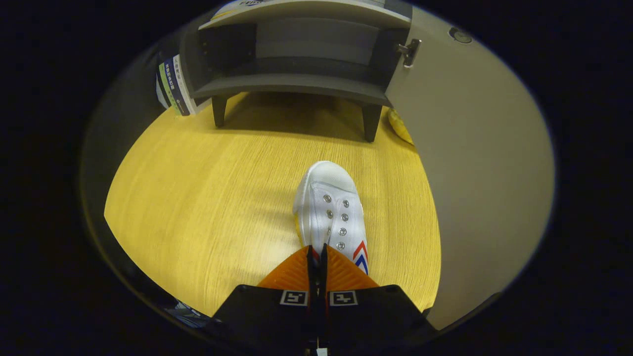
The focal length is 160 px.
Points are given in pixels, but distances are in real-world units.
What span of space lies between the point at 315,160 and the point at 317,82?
0.475 feet

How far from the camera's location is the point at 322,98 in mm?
390

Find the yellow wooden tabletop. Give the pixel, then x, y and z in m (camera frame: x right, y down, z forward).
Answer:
(207,198), at (-0.178, 0.025, 0.211)

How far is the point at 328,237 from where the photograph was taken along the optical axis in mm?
152

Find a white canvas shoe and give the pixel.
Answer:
(330, 207)

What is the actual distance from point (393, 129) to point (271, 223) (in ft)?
1.15

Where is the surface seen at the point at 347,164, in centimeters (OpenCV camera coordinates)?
(4.5, -3.8, 27.0)

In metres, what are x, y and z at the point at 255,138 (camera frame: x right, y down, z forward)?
(-0.124, -0.101, 0.283)

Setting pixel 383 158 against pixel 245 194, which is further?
pixel 383 158

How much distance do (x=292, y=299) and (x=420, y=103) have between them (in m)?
0.20

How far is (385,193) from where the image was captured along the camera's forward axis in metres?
0.25

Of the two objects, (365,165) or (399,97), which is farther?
(365,165)

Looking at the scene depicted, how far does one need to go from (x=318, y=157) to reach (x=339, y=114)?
0.539 feet

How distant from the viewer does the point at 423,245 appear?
0.20 meters

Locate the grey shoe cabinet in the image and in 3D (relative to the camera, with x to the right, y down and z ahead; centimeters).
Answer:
(296, 84), at (-3.3, -16.0, 18.3)

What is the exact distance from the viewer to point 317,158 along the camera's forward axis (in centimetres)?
26.9

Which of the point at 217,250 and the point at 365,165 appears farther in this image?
the point at 365,165

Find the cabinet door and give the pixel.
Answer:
[474,163]

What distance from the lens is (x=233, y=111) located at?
329mm

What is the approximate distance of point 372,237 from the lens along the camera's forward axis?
0.21 m

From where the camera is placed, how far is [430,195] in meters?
0.25
